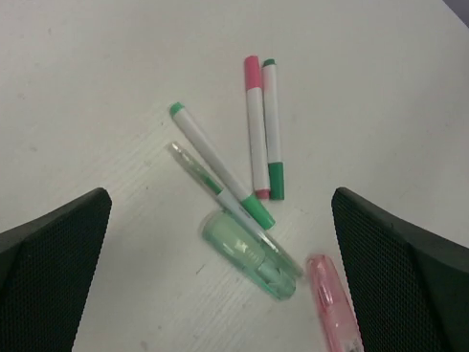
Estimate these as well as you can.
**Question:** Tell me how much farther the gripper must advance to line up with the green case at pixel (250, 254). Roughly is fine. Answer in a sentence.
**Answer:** That'd be 5 centimetres.

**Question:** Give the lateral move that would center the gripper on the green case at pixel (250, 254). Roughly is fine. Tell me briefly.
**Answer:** Approximately 2 centimetres right.

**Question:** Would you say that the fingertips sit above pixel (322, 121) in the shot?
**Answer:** No.

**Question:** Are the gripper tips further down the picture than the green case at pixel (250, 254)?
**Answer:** No.

